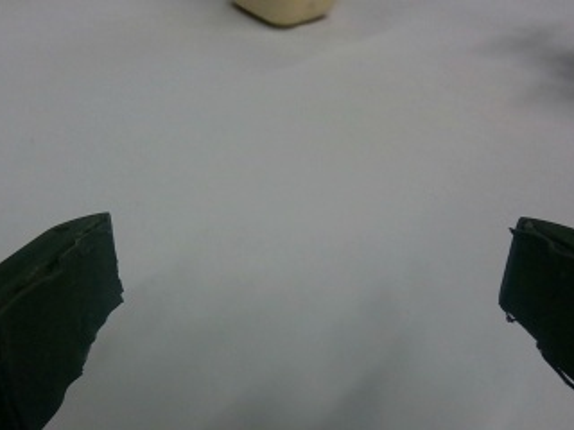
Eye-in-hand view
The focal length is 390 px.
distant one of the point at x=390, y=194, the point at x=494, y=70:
The point at x=494, y=70
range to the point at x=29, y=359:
0.060 m
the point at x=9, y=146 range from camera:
0.204 m
